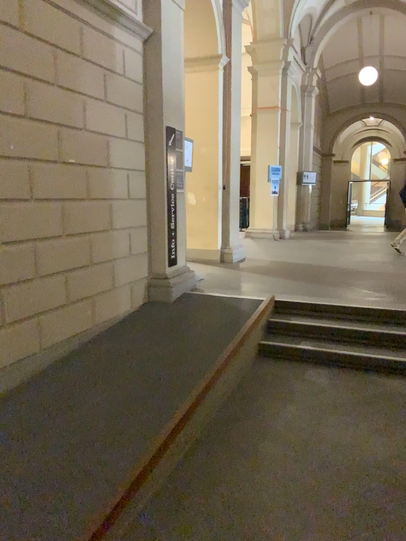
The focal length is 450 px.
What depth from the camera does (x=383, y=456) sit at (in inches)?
104

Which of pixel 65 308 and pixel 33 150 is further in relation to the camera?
pixel 65 308

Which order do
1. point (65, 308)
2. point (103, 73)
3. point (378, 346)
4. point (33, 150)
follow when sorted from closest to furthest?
point (33, 150) → point (65, 308) → point (103, 73) → point (378, 346)

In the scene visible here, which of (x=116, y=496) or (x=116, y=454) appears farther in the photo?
(x=116, y=454)

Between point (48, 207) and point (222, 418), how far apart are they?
197cm

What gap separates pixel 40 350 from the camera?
11.0 ft

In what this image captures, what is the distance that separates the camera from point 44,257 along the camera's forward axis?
3.33 meters

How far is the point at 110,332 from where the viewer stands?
4.06 m

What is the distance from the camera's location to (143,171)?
4.70 m

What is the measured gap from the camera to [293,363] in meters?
4.08

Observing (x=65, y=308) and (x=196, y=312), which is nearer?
(x=65, y=308)

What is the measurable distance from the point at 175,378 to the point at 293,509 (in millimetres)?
1240

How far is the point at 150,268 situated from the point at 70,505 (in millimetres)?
3054

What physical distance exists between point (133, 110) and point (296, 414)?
3.18 meters

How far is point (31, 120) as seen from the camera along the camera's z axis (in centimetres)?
313

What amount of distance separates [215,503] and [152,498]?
0.32m

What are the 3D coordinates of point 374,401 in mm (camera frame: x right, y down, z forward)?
(1261, 982, 3336)

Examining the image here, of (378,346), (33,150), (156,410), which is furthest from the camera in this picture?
(378,346)

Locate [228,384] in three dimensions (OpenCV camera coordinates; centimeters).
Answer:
(19, 88, 343)

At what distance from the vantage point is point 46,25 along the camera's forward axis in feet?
10.6

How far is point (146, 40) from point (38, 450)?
13.0 feet

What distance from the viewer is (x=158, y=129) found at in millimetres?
4898

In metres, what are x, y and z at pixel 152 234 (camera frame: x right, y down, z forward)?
(-0.56, -0.37, 4.91)
